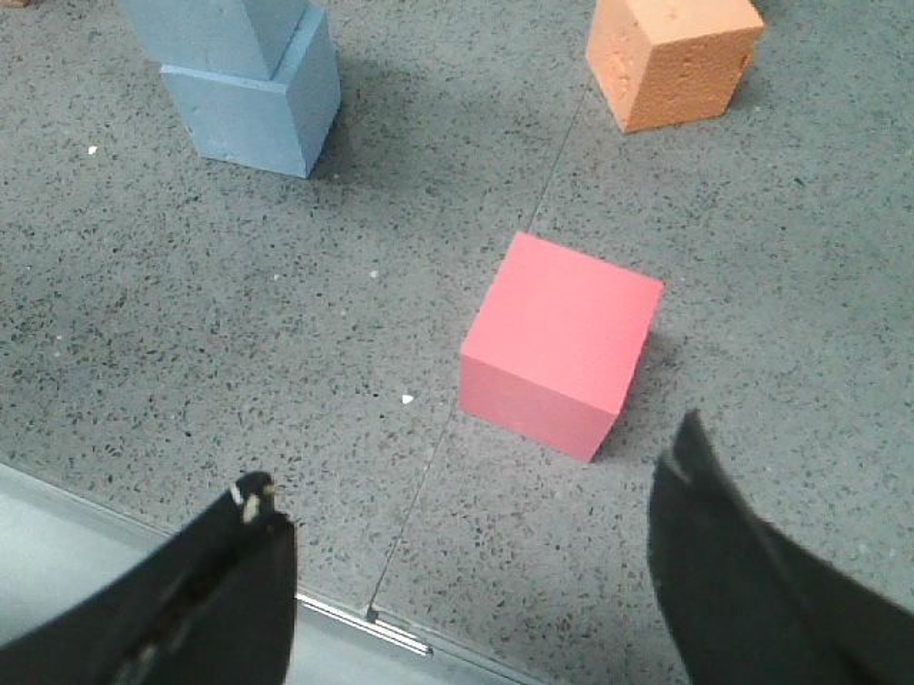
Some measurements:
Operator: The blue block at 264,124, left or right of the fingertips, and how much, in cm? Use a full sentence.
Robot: Centering the tool tip on the blue block at 264,124 calls for a sideways translation of 9.5 cm to the left.
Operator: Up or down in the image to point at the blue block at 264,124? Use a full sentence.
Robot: To point right at the blue block at 264,124, the image-frame shift for the gripper is up.
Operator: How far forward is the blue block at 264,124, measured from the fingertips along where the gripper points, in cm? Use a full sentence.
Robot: The axial distance from the jaws to the blue block at 264,124 is 25.4 cm.
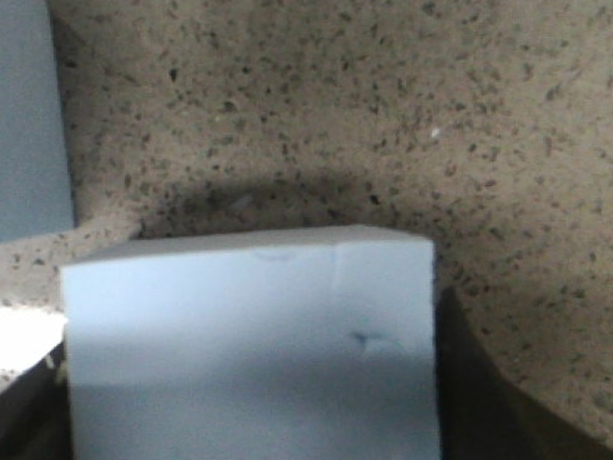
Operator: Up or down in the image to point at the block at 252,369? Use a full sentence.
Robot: To point right at the block at 252,369, the image-frame shift for the gripper is up.
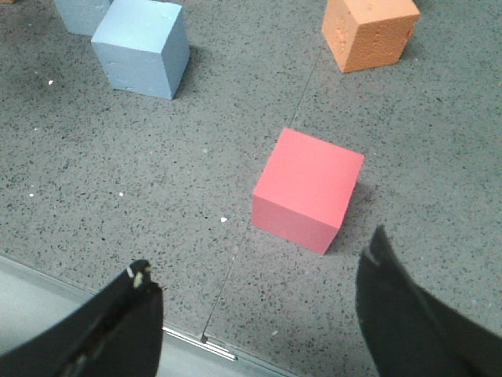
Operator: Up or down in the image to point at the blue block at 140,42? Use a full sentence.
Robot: To point right at the blue block at 140,42, the image-frame shift for the gripper is up.
